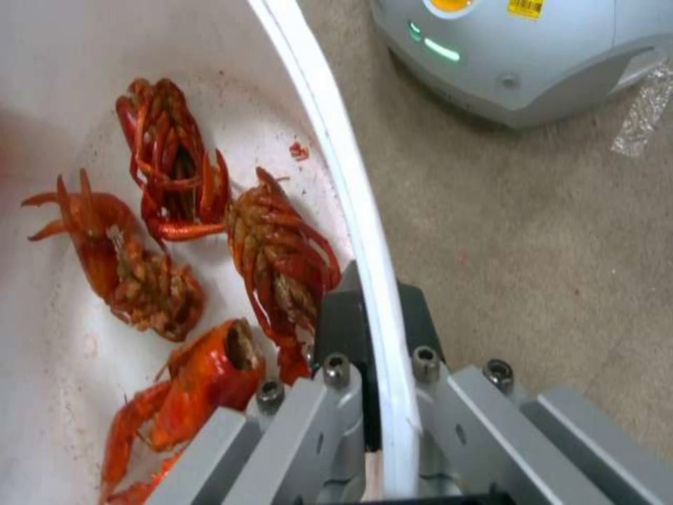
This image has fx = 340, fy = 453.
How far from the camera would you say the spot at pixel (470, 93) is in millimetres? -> 565 millimetres.
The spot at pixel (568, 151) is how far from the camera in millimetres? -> 631 millimetres.
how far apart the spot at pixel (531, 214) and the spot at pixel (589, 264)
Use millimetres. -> 119 millimetres.
